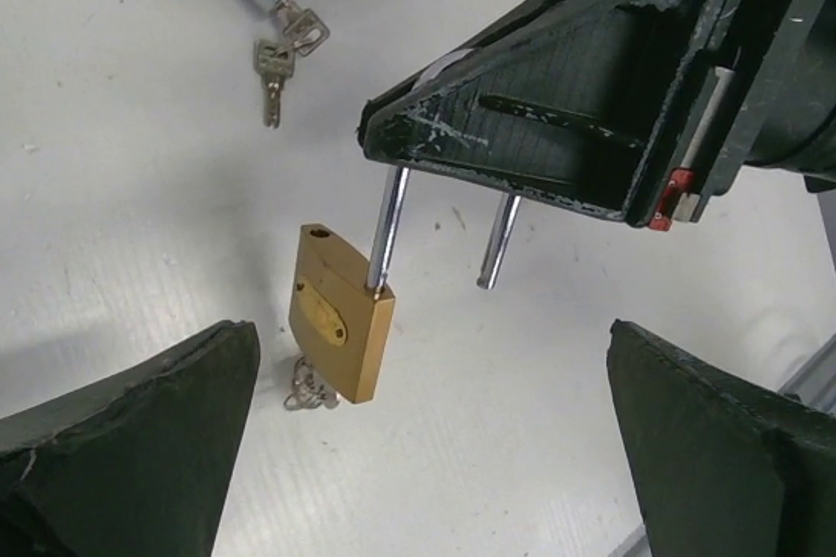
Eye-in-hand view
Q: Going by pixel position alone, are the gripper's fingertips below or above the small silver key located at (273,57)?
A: Below
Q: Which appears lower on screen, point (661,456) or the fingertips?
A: Point (661,456)
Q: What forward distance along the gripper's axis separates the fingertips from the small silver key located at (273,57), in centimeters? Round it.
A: 17 cm
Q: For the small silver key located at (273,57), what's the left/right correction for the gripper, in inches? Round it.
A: Left 3 in
